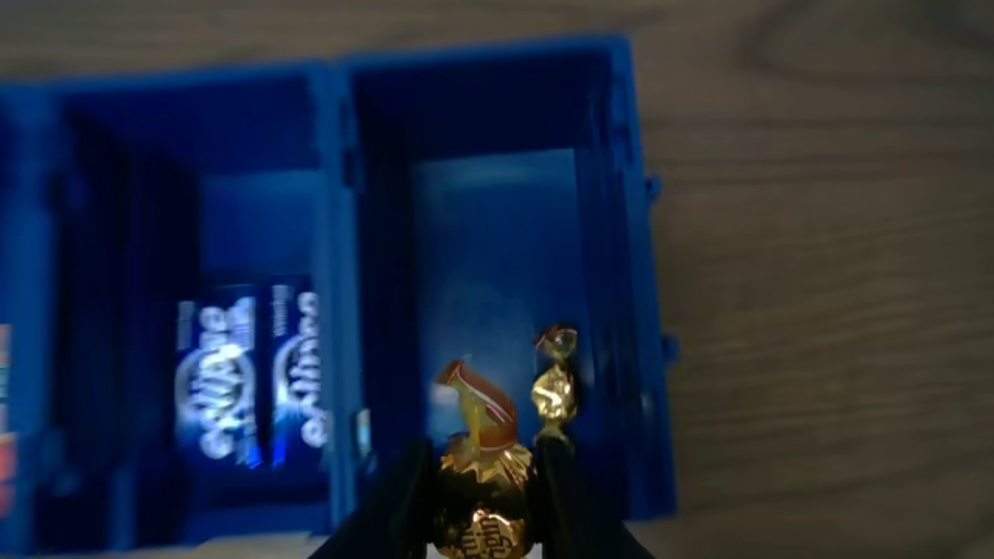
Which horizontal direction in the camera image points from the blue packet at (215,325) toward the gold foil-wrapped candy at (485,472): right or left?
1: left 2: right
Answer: 2
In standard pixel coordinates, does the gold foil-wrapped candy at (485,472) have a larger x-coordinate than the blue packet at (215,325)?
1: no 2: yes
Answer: 2
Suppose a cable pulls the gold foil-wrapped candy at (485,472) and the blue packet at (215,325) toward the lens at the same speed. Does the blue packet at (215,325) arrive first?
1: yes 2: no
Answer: 2
